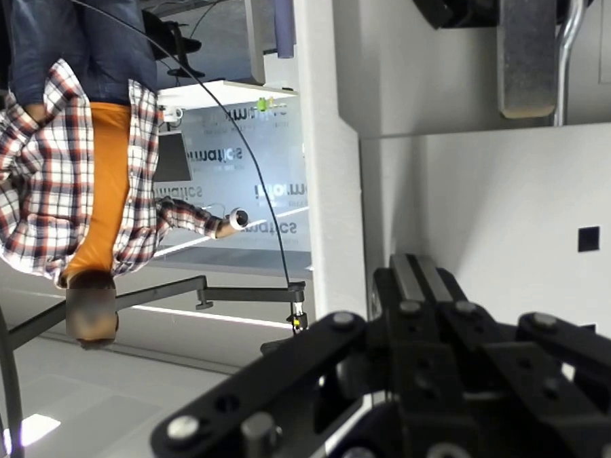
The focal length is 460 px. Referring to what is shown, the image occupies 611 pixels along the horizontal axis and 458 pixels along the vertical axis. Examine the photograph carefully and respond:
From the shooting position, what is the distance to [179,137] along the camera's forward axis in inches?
138.14

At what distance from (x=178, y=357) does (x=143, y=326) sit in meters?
0.553

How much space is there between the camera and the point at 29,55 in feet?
4.919

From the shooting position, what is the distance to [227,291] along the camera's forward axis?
1.018 m

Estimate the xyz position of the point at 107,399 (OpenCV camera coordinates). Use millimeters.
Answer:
(-1260, 1093, 3011)

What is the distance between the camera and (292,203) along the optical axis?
12.020ft

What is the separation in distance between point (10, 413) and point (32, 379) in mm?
3611

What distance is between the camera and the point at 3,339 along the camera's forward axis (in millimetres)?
329

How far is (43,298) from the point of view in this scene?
17.832 feet

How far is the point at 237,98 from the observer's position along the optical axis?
10.248ft

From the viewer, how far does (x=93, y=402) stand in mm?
2988

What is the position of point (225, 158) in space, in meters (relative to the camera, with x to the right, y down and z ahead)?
(-0.649, -0.574, 3.794)

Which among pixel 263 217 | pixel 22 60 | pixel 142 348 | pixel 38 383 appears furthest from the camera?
pixel 142 348

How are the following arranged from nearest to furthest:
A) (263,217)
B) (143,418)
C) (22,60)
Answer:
(22,60)
(143,418)
(263,217)

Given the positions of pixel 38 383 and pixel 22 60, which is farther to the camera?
pixel 38 383

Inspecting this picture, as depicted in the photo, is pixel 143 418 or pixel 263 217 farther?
pixel 263 217

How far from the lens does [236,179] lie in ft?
12.648

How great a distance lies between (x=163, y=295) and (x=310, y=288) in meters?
2.612

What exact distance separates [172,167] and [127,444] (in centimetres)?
200.6

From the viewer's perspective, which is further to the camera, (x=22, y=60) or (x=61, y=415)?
(x=61, y=415)

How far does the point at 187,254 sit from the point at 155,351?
3.209 ft

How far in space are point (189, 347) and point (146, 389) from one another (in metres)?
0.834

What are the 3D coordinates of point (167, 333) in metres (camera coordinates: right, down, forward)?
(-1.295, 0.985, 4.418)
